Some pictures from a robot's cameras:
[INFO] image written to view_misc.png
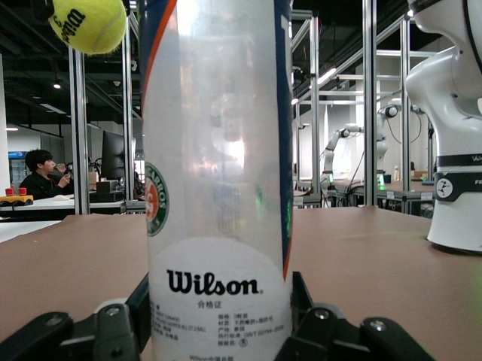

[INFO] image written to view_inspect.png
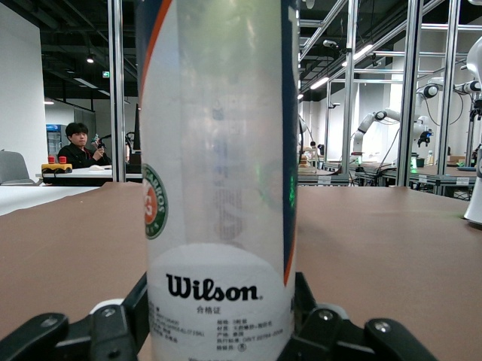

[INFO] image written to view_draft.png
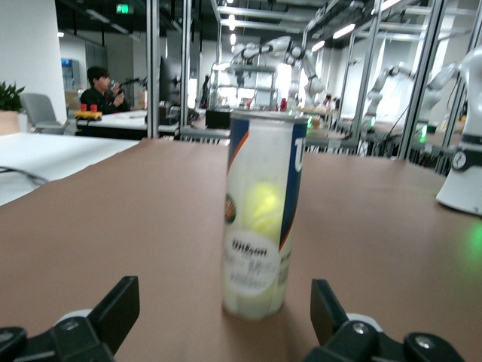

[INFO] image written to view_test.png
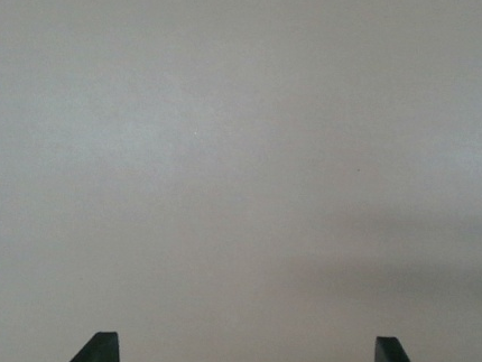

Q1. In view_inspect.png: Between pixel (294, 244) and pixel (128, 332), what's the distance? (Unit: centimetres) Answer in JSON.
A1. {"value_cm": 6.7}

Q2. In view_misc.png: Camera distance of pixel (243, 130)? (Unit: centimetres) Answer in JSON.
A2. {"value_cm": 10.8}

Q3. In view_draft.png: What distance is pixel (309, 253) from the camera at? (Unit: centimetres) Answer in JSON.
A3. {"value_cm": 45.7}

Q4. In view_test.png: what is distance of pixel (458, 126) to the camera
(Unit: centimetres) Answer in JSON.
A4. {"value_cm": 60.9}

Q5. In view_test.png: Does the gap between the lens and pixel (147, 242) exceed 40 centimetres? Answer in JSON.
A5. {"value": true}

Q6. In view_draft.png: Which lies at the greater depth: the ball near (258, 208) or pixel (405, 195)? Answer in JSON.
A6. {"value": "pixel (405, 195)"}

